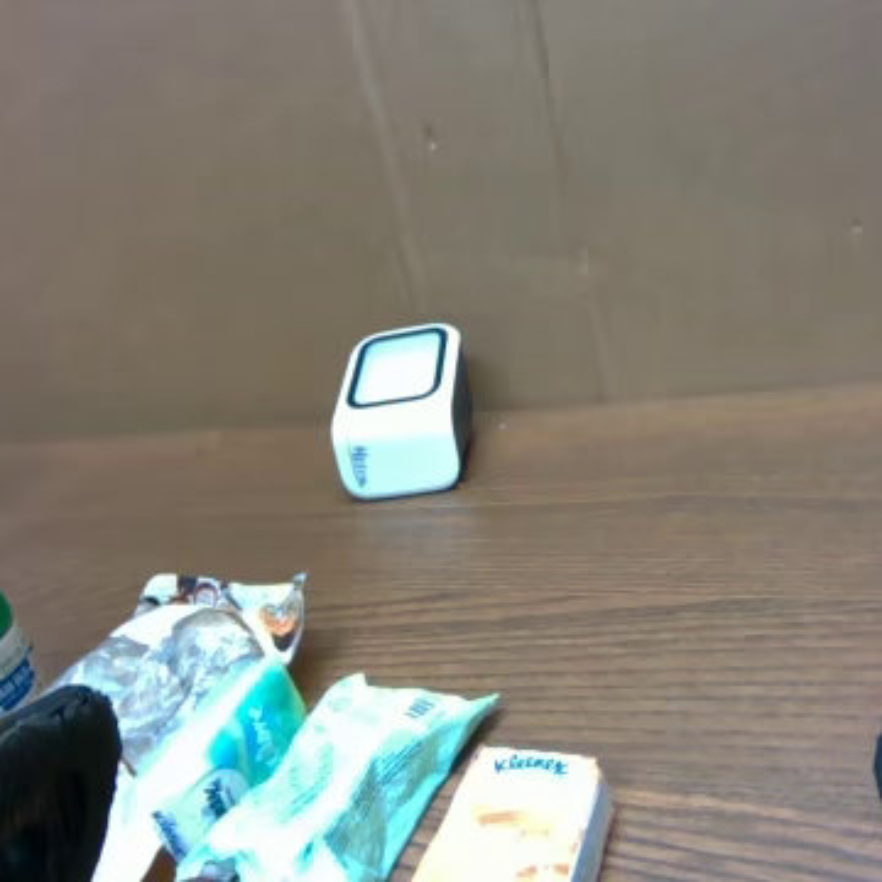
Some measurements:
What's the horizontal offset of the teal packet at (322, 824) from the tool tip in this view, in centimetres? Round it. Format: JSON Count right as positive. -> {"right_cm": -6}
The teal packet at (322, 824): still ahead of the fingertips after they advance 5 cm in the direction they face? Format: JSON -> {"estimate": true}
